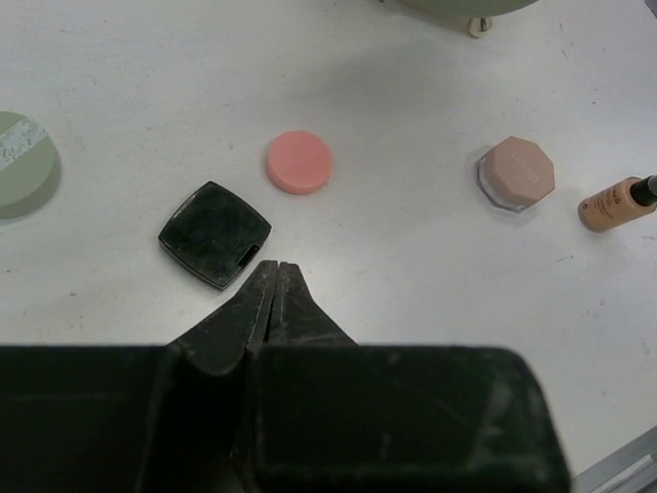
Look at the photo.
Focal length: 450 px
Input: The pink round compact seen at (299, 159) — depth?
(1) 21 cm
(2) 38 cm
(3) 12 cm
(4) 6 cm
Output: (2)
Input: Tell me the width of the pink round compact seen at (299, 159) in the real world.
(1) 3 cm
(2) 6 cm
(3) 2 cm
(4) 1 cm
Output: (2)
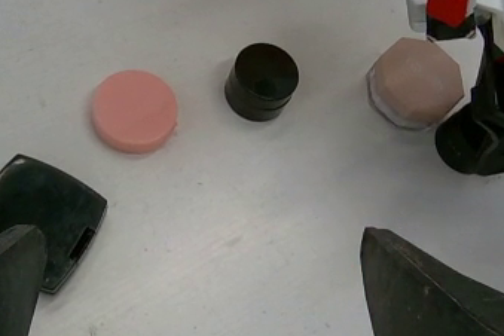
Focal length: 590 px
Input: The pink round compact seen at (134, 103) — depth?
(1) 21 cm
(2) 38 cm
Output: (2)
